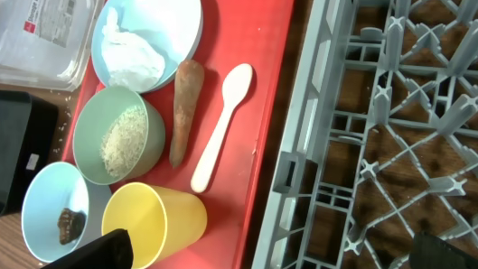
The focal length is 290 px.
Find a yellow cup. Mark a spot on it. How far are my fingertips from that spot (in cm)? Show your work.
Where the fingertips would meet: at (270, 244), depth ≈ 9.5 cm
Yellow cup: at (148, 202), depth ≈ 29.5 cm
Ahead = object depth − fingertip depth = 29.5 − 9.5 = 20.0 cm
Right of the fingertips ≈ -12.3 cm
Down from the fingertips ≈ 3.1 cm
Distance = √(ahead² + right² + down²) = √(20.0² + (-12.3)² + 3.1²) = 23.7 cm
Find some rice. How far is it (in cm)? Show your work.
Location: (124, 138)
Edges: (110, 174), (137, 106)
Apparent size = √((137 − 110)² + (174 − 106)²) = 73 px
Actual size ≈ 9.2 cm
Distance from the camera = focal length × actual size / apparent size = 290 × 9.2 / 73 = 36.5 cm
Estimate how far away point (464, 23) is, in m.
0.263
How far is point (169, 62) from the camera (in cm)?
38.0
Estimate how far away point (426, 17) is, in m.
0.279
